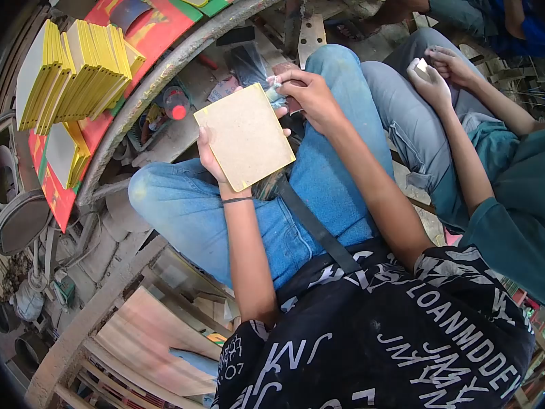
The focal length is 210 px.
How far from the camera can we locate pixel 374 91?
369 mm

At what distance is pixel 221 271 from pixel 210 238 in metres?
0.070

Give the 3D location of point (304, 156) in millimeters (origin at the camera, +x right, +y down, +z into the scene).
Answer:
(55, -82, 352)

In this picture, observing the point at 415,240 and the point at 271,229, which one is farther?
the point at 271,229

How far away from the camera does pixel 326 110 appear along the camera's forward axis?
0.269 m

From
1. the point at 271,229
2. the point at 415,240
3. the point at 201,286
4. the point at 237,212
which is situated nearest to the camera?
the point at 415,240

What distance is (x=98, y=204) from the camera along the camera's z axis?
845 mm

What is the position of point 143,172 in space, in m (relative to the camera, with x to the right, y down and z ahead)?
(-0.253, -0.063, 0.352)

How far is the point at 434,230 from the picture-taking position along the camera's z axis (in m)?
0.995

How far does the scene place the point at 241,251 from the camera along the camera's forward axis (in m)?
0.331

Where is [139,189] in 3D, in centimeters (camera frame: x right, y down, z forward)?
(-25.1, -2.9, 33.6)

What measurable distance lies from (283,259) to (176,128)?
527 millimetres

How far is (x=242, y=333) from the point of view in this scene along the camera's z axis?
10.63 inches

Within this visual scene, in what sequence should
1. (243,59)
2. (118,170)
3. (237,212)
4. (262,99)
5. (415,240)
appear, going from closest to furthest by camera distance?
(415,240), (262,99), (237,212), (243,59), (118,170)

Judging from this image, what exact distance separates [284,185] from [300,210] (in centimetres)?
5.5

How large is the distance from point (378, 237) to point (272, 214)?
192 millimetres

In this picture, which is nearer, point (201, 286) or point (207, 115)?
point (207, 115)

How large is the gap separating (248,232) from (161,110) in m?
0.497

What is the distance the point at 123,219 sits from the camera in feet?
2.957

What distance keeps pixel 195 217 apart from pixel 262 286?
0.535ft

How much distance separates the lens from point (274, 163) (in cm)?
32.4

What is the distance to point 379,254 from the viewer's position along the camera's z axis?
0.299 m
